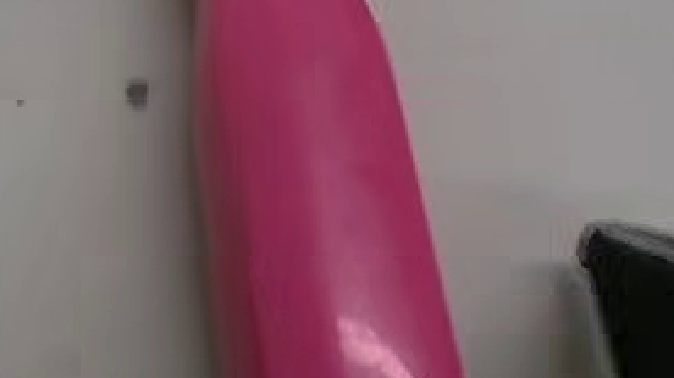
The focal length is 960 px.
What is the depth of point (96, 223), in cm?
10.9
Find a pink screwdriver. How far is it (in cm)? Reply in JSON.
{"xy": [323, 288], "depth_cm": 8.6}
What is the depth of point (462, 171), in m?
0.11
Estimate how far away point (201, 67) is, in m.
0.10
